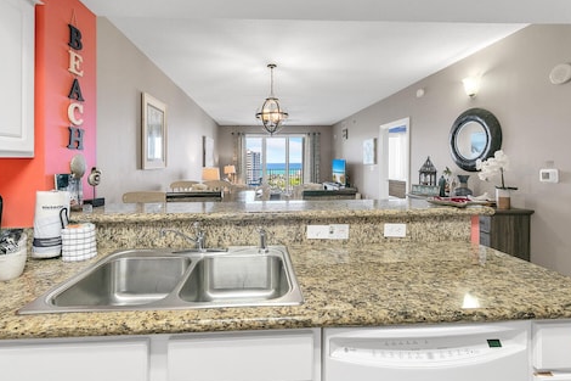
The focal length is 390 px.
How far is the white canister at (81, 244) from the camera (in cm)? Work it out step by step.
Endpoints: (79, 223), (79, 261)
Actual span: about 15.1 cm
Span in pixels = 261 - 223 = 38 px
Distance from the camera = focal length * actual span / span in pixels = 390 * 15.1 / 38 = 155.0 cm
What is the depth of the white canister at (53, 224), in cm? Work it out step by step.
Endpoints: (53, 190), (47, 258)
Actual span: about 27.3 cm
Span in pixels = sqrt((53 - 47)^2 + (258 - 190)^2) = 68 px
Distance from the camera = focal length * actual span / span in pixels = 390 * 27.3 / 68 = 156.6 cm
